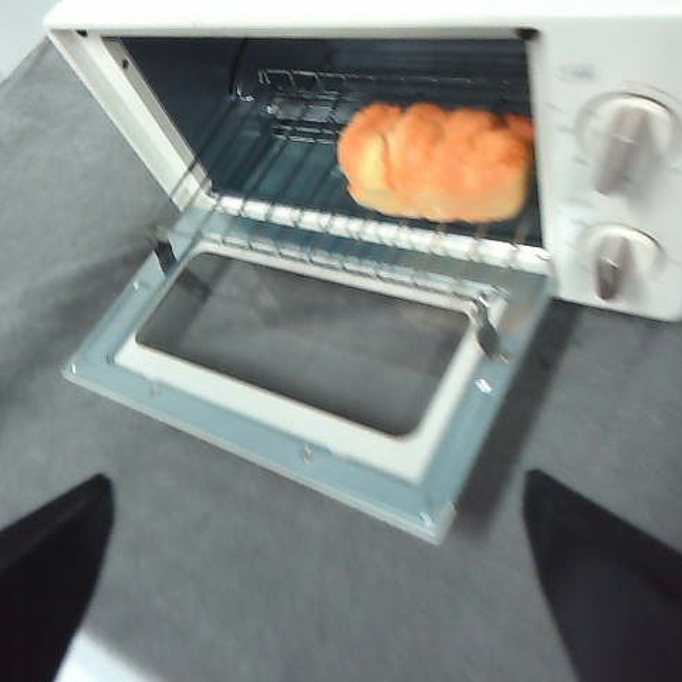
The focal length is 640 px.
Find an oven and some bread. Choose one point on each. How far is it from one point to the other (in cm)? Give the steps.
Oven: pixel (340, 341), depth ≈ 43.9 cm
Bread: pixel (432, 162), depth ≈ 33.2 cm
Difference across the image ≈ 10.3 cm
Depth difference = 43.9 - 33.2 = 10.7 cm
Straight-line distance = √(difference across the image² + depth difference²) = √(10.3² + 10.7²) = 14.9 cm
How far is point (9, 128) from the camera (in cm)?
75.5
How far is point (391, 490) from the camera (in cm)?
33.1
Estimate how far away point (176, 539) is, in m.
0.40
